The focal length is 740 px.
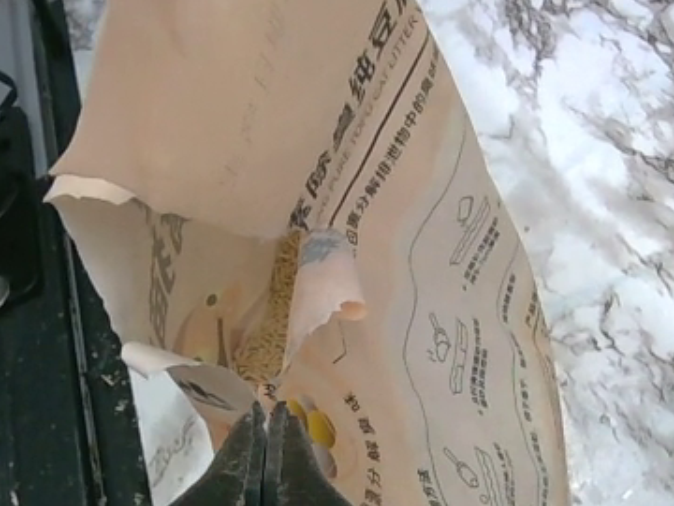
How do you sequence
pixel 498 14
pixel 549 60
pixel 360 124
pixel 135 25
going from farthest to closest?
pixel 498 14
pixel 549 60
pixel 360 124
pixel 135 25

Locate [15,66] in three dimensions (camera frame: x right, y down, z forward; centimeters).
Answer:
(-27.8, -16.1, 64.2)

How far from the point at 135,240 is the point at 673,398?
0.850 feet

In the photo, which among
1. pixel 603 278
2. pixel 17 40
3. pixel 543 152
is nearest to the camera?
pixel 603 278

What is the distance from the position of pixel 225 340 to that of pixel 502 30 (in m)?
0.376

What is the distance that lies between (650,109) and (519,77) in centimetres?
7.8

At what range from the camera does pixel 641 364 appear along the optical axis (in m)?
0.326

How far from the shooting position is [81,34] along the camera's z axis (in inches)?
25.03

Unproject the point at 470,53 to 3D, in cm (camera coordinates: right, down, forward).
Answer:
(8.2, -12.2, 47.3)

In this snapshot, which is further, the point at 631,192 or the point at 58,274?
the point at 58,274

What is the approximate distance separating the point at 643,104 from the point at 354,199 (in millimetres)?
304

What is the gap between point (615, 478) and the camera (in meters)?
0.301

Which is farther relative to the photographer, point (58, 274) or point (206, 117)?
point (58, 274)

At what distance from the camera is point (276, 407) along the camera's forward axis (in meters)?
0.145

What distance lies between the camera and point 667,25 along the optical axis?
17.22 inches

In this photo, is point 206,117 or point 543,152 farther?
point 543,152

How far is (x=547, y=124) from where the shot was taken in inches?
16.62

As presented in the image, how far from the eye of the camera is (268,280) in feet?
0.525

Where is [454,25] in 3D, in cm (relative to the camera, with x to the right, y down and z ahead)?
(7.4, -14.5, 49.3)

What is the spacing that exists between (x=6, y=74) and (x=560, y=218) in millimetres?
489

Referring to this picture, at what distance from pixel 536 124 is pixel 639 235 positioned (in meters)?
0.094

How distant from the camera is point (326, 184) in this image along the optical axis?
15.8 cm

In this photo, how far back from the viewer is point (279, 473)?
106mm
